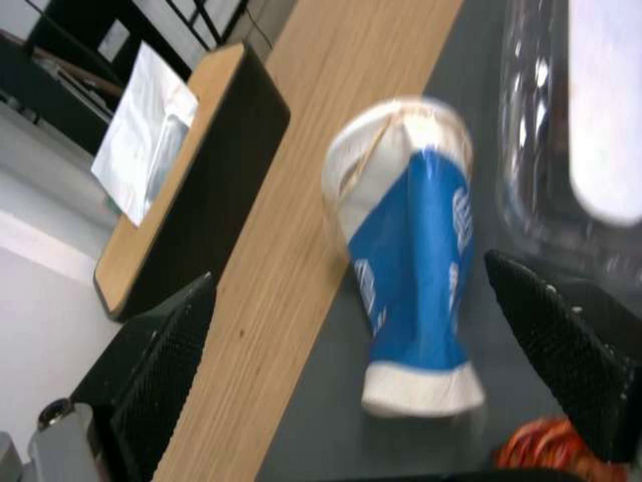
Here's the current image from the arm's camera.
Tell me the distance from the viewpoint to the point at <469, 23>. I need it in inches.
Estimated at 11.3 inches.
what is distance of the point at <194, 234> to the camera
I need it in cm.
31.9 centimeters or so.
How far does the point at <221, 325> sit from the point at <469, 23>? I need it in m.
Somewhere around 0.313 meters.
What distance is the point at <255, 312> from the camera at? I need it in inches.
Looks like 12.1 inches.
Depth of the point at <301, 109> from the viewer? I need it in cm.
About 37.7 centimeters from the camera.
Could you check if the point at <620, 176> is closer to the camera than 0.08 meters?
no
